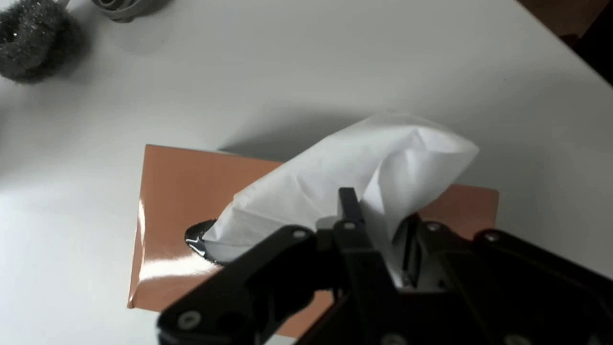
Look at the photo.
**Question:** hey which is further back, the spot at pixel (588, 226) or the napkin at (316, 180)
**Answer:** the spot at pixel (588, 226)

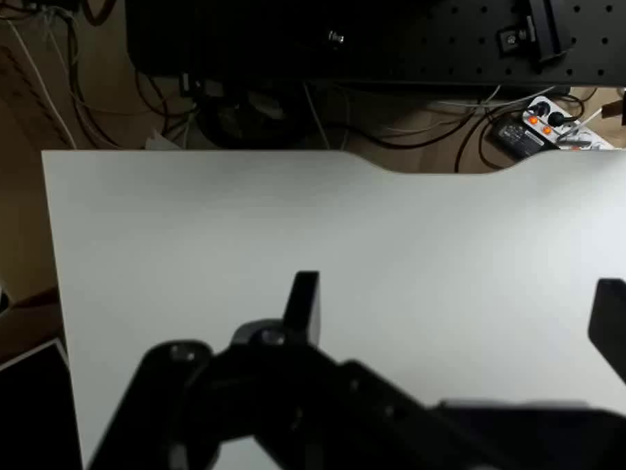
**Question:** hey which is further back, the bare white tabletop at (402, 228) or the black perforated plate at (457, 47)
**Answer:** the bare white tabletop

